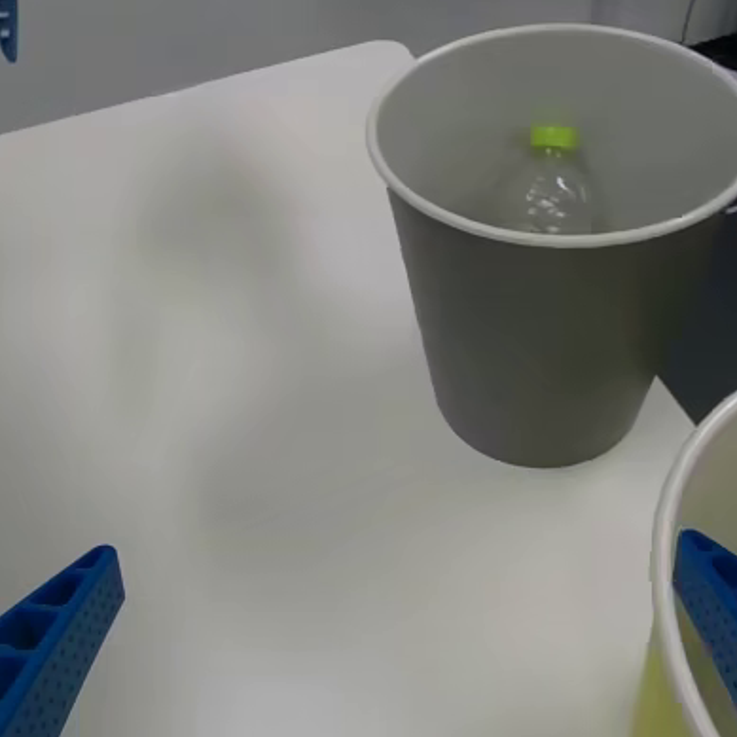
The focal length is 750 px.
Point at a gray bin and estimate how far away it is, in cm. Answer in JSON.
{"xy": [521, 349], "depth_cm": 40.8}
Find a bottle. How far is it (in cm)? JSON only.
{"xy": [552, 184], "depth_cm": 48.3}
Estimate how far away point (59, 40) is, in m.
1.58
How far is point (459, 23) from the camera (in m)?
1.93
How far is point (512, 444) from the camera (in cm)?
50.0
